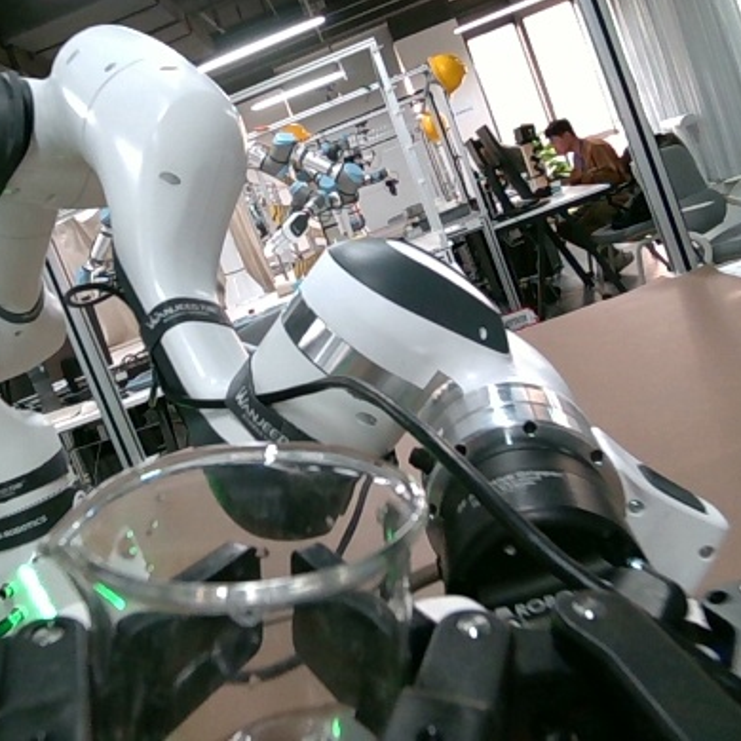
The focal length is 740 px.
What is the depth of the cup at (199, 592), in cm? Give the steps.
Actual size ≈ 4.9 cm
Endpoints: (80, 592), (409, 592)
Size in pixels = 409 − 80 = 329 px
Depth = focal length × actual size ÷ size in pixels = 740 × 4.9 ÷ 329 = 11.0 cm
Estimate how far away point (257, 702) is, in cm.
10.0
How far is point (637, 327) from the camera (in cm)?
115.1
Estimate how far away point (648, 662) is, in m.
0.091
